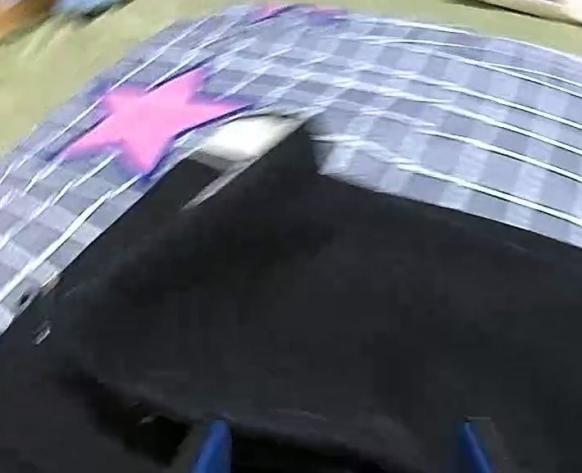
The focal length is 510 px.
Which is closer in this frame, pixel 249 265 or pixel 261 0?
pixel 249 265

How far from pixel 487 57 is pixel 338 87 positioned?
0.583 feet

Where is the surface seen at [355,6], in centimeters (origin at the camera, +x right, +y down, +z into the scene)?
(7.7, -30.3, 61.3)

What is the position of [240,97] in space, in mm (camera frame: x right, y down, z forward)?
(-42, -112, 396)

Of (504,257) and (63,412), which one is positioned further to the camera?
(504,257)

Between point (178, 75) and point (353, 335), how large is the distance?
1.089 feet

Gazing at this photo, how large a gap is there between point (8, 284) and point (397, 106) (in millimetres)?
292

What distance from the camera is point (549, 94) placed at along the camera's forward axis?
0.374 meters

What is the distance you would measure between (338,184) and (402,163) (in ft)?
0.202

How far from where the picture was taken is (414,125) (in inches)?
13.70

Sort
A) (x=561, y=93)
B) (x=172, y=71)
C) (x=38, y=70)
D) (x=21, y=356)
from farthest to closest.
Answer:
(x=38, y=70) → (x=172, y=71) → (x=561, y=93) → (x=21, y=356)

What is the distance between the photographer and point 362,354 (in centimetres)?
19.2

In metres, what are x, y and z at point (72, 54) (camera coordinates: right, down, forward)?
(-0.272, -0.228, 0.556)

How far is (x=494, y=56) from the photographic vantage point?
0.460 metres

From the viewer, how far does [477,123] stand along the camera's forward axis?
13.60 inches

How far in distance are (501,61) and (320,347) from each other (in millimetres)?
389

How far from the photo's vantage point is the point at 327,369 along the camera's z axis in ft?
0.612

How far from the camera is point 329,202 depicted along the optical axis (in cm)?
26.5

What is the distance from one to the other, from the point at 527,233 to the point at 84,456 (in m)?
0.250

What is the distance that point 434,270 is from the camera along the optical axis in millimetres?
225

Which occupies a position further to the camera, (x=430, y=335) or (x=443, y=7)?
(x=443, y=7)

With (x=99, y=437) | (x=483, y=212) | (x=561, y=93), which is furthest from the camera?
(x=561, y=93)

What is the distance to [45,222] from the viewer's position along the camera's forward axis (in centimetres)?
30.3
